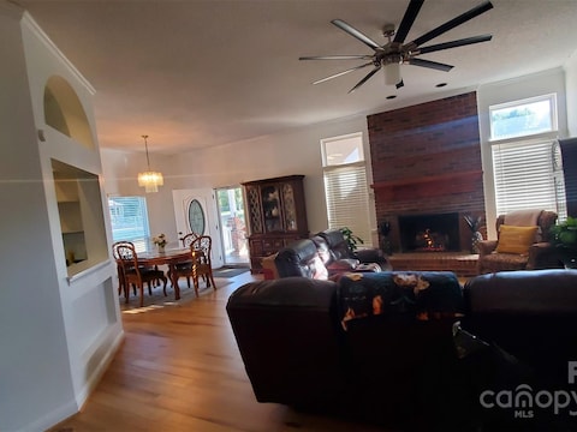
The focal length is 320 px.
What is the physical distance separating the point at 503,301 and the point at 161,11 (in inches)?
106

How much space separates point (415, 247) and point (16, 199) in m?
4.98

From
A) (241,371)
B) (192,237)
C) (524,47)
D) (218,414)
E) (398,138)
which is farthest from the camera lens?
(192,237)

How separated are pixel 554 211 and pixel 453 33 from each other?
3.00m

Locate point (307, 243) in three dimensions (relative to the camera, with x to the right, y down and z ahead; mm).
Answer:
(225, 311, 3675)

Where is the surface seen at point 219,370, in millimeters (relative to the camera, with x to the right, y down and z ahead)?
(-567, 1290, 2722)

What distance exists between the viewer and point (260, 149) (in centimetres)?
671

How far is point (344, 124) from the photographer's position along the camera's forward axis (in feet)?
18.8

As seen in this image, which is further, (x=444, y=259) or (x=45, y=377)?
(x=444, y=259)

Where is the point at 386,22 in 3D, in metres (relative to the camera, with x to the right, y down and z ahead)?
(0.81, -1.59, 2.59)

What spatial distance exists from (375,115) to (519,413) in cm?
484

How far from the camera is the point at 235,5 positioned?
2246 mm

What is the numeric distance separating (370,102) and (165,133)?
3.49 metres

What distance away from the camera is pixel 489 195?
4.62m

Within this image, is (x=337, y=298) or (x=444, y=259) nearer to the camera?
(x=337, y=298)

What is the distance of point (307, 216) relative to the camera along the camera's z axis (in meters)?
6.26

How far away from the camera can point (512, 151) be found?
4.44 m

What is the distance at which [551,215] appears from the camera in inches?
148

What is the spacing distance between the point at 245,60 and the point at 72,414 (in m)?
3.16

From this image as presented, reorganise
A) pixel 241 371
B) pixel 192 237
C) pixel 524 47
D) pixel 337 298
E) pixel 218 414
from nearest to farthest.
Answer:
1. pixel 337 298
2. pixel 218 414
3. pixel 241 371
4. pixel 524 47
5. pixel 192 237

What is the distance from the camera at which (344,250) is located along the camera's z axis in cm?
445

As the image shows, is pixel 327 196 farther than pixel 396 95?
Yes

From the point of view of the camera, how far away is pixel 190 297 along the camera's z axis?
5149 millimetres
